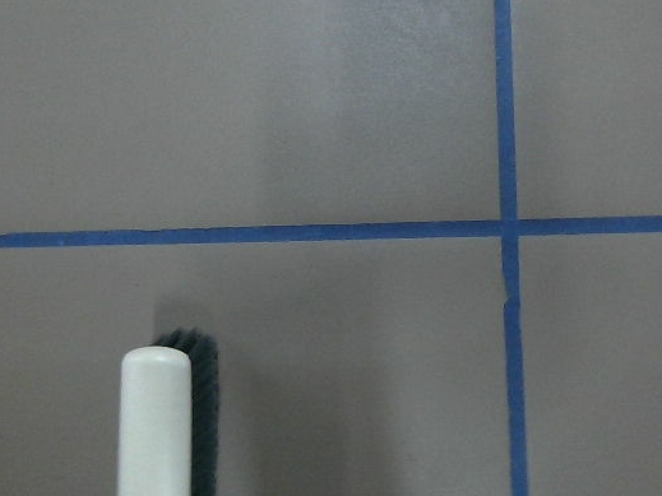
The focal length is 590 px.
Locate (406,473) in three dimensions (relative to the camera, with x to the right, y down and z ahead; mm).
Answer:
(45, 136, 357)

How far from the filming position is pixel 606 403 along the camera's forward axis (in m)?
0.343

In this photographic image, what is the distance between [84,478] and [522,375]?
284 mm

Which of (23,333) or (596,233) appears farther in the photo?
(23,333)

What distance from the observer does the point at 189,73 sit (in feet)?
1.276

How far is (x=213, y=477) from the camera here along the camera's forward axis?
1.224 ft

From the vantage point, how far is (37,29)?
0.406 metres

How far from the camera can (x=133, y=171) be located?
391mm

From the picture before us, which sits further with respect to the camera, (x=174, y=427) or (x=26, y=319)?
(x=26, y=319)

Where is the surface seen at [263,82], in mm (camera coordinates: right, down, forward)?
(-44, -108, 382)

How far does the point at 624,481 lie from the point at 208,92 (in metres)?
0.348

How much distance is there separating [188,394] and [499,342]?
0.603 feet

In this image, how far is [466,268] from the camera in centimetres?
35.8

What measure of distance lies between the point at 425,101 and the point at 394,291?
12.0 cm

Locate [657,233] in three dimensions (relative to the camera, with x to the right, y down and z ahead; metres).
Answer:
(0.193, -0.008, 0.343)

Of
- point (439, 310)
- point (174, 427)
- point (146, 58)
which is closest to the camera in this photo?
point (174, 427)

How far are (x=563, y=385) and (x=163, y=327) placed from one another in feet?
0.818

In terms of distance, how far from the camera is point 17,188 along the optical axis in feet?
1.320

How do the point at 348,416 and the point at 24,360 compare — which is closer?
the point at 348,416

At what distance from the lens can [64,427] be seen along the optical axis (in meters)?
0.390

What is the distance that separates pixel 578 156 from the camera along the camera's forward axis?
352mm

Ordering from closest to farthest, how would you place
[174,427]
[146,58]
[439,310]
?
[174,427]
[439,310]
[146,58]

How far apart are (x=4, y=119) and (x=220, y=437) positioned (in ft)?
0.854
